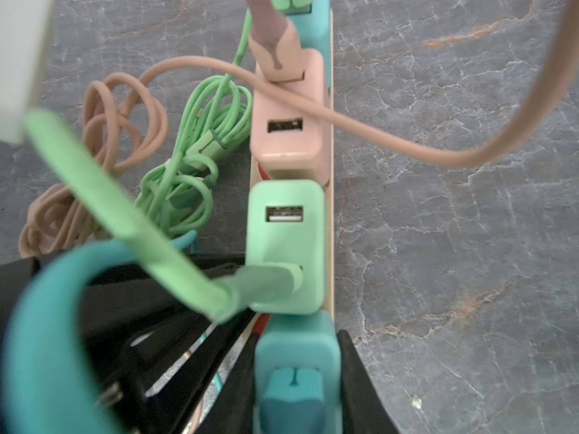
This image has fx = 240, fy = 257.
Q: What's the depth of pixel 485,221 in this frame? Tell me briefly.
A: 15.0cm, roughly.
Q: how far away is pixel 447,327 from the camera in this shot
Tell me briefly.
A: The camera is 14.3cm from pixel 447,327.
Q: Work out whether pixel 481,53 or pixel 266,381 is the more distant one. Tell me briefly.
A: The more distant is pixel 481,53.
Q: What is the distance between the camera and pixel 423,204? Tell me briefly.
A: 15.4cm from the camera.
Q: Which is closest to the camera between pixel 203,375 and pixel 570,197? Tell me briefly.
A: Pixel 203,375 is closest.
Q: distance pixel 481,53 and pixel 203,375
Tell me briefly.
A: My estimate is 24.3cm.
